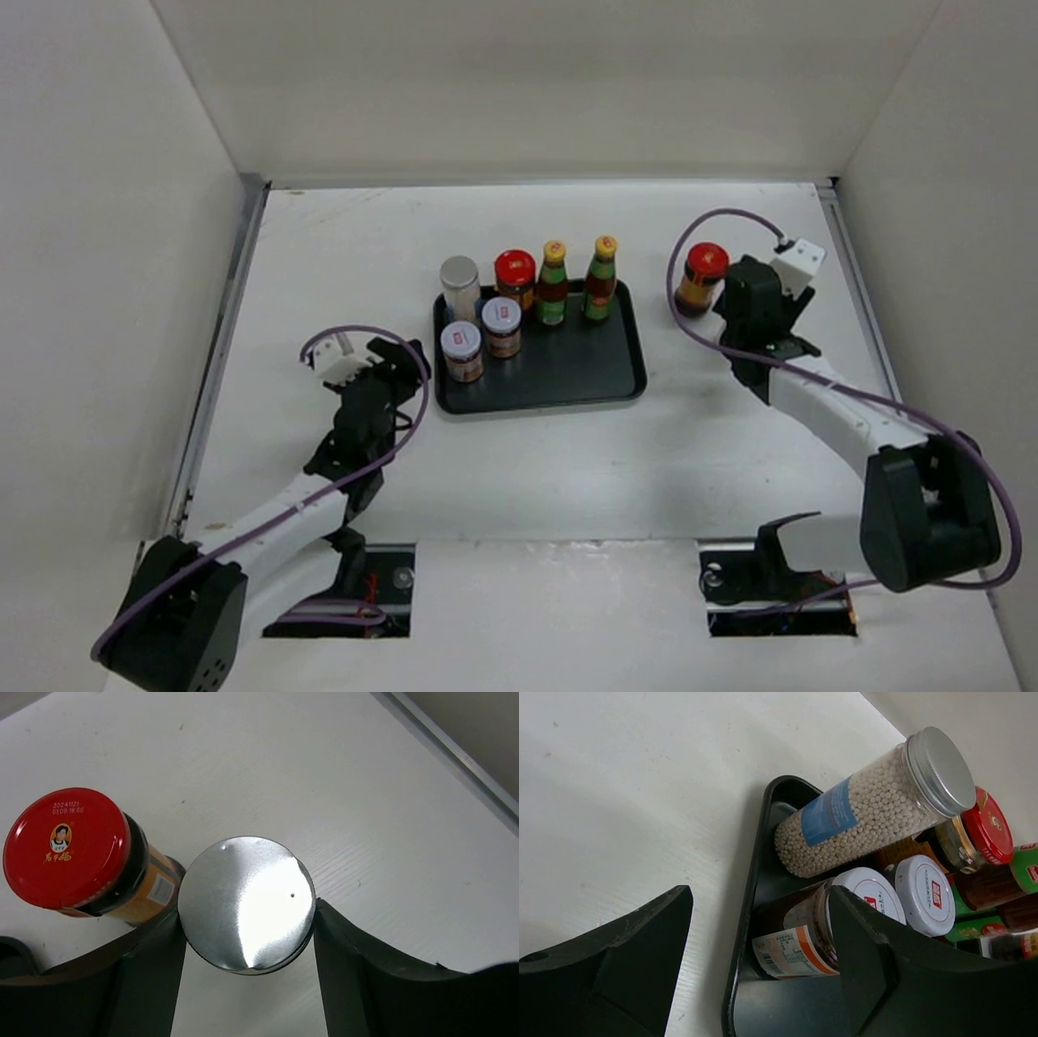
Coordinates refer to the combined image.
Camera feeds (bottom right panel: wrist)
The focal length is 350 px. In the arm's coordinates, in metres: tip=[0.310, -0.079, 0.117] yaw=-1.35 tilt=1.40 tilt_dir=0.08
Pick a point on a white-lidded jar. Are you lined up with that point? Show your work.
White-lidded jar: at (799, 935)
Spot straight below the gripper: (662, 939)
Gap right in the image ~ 0.064 m
Gap up in the image ~ 0.001 m
Image right, in the arm's axes = (cos(yaw), sin(yaw)) = (cos(-1.35), sin(-1.35)) = (0.219, -0.976)
Image up, in the arm's axes = (-sin(yaw), cos(yaw)) = (0.976, 0.219)
Move = gap right * image right + gap up * image up = 0.064 * (0.219, -0.976) + 0.001 * (0.976, 0.219) = (0.015, -0.062) m
Goal = tip + move = (0.310, -0.079) + (0.015, -0.062) = (0.325, -0.141) m
Length of the move = sqrt(0.015**2 + (-0.062)**2) = 0.064 m
Lined up (within 0.02 m)? 0.064 >= 0.02, so no
